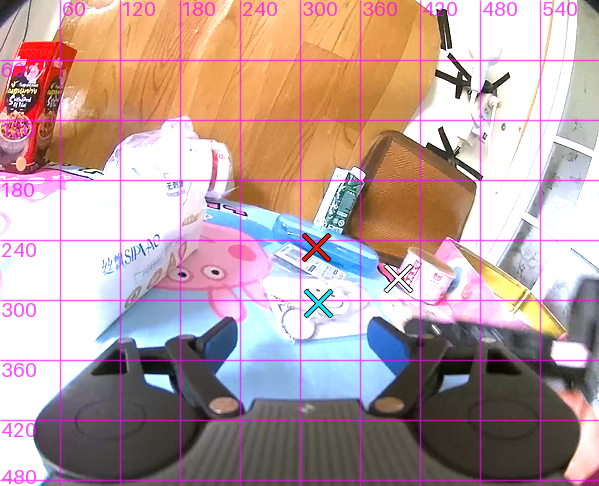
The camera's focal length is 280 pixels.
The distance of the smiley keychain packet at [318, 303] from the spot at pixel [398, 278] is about 21.8 cm.
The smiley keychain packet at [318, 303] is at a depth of 23.6 cm.
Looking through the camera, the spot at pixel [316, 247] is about 35.9 cm away.
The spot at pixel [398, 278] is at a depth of 41.0 cm.
